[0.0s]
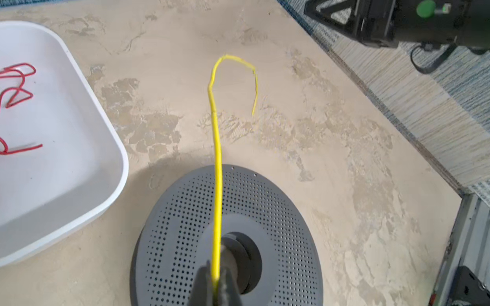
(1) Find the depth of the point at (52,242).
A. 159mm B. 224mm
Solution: B
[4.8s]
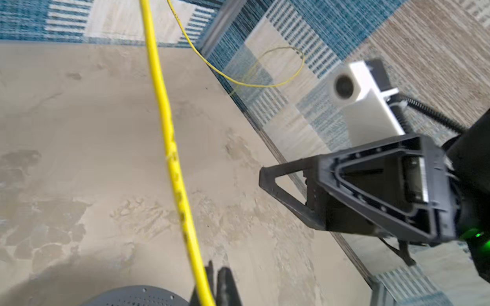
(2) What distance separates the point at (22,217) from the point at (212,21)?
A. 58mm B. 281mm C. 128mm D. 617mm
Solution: D
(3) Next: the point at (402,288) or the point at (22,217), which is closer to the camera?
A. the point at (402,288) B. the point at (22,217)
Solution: B
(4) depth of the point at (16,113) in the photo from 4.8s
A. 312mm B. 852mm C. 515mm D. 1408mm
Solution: A
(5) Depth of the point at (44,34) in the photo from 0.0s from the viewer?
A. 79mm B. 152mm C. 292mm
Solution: C
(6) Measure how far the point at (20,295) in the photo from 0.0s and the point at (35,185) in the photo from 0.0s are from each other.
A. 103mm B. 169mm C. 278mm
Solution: A
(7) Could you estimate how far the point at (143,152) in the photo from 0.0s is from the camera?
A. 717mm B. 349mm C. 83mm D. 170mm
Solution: B
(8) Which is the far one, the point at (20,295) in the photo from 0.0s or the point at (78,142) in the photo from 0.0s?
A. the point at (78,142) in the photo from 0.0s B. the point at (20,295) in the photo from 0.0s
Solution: A
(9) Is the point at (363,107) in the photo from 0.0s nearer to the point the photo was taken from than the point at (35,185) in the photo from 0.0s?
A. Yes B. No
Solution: B
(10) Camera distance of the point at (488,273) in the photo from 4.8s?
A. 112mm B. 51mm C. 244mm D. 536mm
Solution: C
